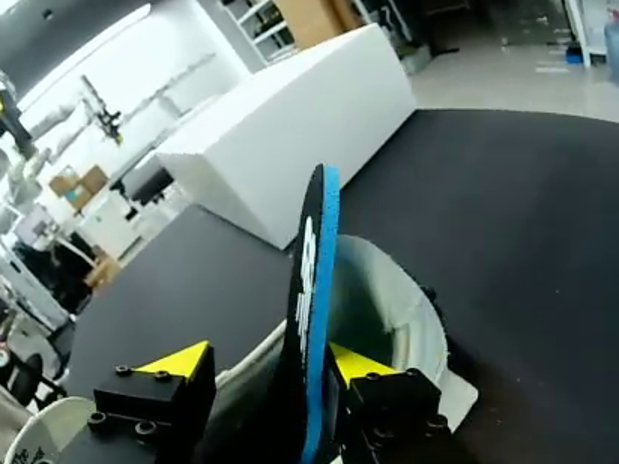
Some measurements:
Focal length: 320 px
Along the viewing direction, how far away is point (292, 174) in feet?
1.1 feet

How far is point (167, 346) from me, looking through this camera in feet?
1.1 feet

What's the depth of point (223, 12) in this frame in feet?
13.1 feet

